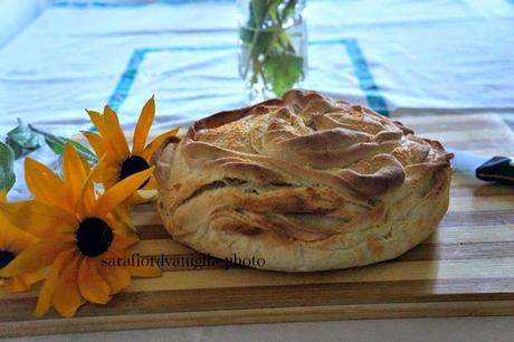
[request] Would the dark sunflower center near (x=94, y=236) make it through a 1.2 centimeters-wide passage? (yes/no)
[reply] No.
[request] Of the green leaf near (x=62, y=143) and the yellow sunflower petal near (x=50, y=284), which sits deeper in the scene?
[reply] The green leaf.
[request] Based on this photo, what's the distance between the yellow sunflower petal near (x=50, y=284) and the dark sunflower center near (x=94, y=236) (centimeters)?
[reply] ~4.3 centimeters.
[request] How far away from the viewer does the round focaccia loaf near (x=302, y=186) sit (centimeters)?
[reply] ~64.8 centimeters.
